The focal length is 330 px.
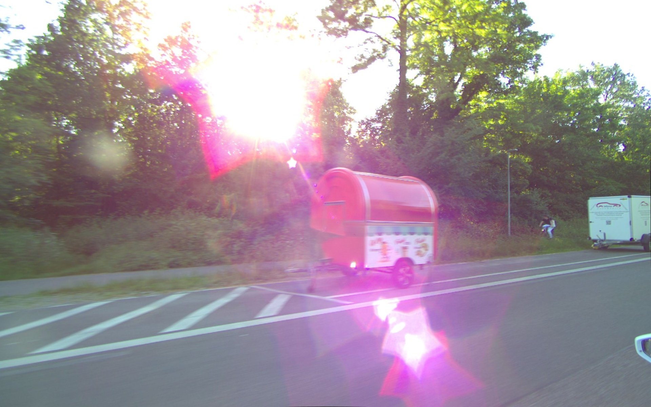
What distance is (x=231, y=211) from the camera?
82.0ft

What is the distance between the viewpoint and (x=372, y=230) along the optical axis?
657 centimetres

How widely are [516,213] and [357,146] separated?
13.4 metres

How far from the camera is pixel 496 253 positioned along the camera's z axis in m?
12.6

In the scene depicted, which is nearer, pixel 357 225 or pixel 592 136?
pixel 357 225

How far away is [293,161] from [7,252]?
30.5 feet

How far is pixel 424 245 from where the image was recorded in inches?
290

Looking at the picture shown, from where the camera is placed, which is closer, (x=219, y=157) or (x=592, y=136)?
(x=219, y=157)

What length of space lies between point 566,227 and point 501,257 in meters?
16.1

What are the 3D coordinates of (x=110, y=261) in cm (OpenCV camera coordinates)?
(-633, 155, 973)

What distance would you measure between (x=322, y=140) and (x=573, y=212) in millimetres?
24436

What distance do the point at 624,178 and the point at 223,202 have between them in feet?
117

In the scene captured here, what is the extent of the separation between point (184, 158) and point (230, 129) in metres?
7.02

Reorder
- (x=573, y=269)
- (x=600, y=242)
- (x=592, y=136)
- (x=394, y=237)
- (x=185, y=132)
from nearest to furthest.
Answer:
(x=394, y=237), (x=573, y=269), (x=600, y=242), (x=185, y=132), (x=592, y=136)

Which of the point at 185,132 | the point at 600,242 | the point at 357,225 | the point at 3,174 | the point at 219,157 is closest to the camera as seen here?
the point at 357,225

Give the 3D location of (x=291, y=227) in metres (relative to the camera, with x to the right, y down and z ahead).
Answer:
(-1.48, 0.85, 13.52)

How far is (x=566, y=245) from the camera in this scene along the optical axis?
50.3 ft

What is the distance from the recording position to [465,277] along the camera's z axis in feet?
26.0

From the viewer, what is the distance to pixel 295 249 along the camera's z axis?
12.3 meters

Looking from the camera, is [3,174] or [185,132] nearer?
[3,174]

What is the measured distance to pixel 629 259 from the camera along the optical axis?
428 inches

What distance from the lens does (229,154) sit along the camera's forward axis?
1058 inches

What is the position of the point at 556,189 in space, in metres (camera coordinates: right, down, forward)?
(19.84, -1.37, 29.02)
